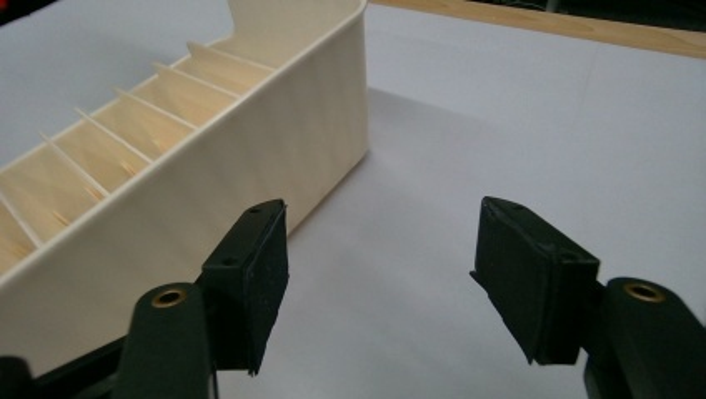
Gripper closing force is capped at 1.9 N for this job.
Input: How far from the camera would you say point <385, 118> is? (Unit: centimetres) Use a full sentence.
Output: Point <385, 118> lies at roughly 25.2 centimeters from the camera.
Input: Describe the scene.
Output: A cream-coloured container with thin dividers stands on a pale, flat surface at the left. Two dark gripper fingers reach in from the bottom of the view, with an open gap between them. A strip of light wood runs along the top right.
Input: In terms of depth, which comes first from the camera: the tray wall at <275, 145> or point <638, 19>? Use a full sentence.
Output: Depth-wise, of the tray wall at <275, 145> and point <638, 19>, the nearer is the tray wall at <275, 145>.
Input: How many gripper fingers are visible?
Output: Two fingers.
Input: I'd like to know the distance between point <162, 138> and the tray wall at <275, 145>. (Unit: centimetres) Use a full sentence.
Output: The straight-line distance between point <162, 138> and the tray wall at <275, 145> is 11.5 centimeters.
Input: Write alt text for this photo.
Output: An open black gripper beside a cream divided container on a pale surface.
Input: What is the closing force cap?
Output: The closing force is capped at 1.9 N.
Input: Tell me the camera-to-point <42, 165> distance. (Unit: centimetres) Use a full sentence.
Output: Looking through the camera, point <42, 165> is about 20.1 centimeters away.
